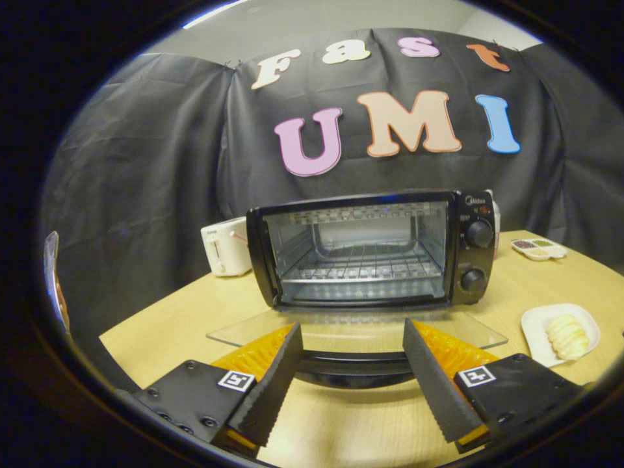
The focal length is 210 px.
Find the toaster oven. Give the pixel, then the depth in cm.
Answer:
[370,247], 48.9 cm

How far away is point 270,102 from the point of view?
31.65 inches

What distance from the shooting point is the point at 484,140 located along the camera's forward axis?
51.4cm

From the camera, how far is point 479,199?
0.200 meters

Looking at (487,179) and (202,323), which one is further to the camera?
(487,179)

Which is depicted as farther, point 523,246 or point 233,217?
point 233,217

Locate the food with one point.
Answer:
(567,336)

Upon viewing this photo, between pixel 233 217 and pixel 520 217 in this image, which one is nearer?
pixel 520 217

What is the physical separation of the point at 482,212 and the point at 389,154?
1.817 feet

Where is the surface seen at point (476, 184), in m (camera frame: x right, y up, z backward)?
(0.577, 0.220, -0.578)

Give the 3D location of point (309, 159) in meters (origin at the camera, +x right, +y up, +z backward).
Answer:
(-0.022, 0.331, -0.786)

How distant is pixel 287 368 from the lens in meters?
0.101

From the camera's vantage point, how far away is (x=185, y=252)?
870 mm

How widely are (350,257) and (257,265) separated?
0.228 m

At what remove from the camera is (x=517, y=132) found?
433 millimetres

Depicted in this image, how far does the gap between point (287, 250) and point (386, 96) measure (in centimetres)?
74.0

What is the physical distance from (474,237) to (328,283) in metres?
0.231

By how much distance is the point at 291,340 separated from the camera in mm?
122

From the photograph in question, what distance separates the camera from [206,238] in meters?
0.561
